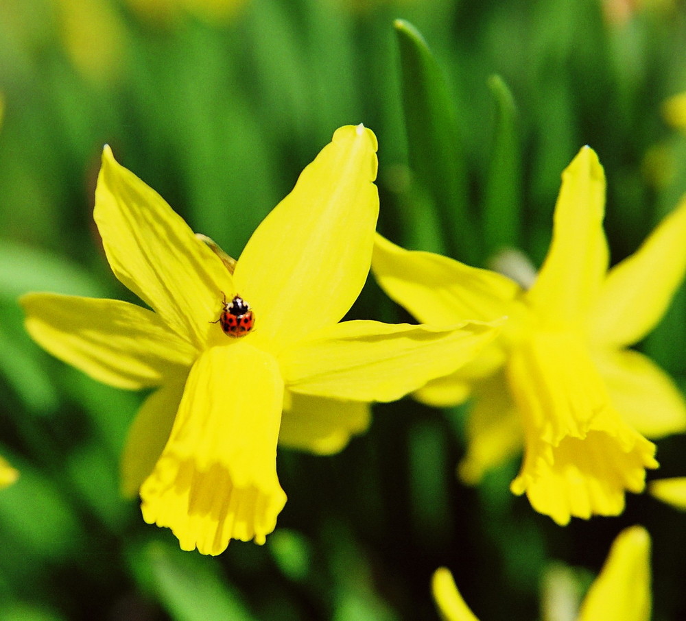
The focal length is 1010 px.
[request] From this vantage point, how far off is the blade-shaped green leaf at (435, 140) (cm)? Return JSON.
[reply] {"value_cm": 17.6}
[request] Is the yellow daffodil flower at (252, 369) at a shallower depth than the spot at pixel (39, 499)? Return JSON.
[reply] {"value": true}
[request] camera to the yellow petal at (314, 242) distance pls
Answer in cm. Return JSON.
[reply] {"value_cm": 16.1}
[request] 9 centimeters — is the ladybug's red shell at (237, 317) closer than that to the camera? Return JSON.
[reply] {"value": false}
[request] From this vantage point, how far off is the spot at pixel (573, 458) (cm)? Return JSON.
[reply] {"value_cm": 17.9}
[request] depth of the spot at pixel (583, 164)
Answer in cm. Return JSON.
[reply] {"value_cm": 16.5}
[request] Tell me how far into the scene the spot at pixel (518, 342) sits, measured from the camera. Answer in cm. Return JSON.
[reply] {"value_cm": 18.7}
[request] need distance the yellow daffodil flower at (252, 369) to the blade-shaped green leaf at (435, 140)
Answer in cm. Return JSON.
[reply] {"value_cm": 5.1}
